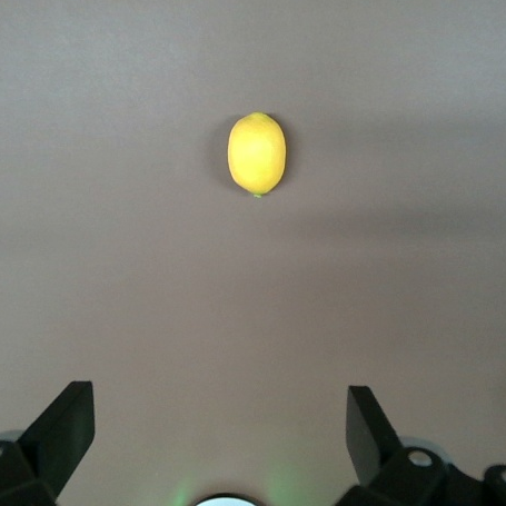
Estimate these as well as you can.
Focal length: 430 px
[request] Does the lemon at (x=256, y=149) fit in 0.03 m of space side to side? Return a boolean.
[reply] False
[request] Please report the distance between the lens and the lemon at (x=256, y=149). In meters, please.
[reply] 0.439 m.
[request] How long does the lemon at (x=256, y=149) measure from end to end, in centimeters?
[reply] 8.7 cm.
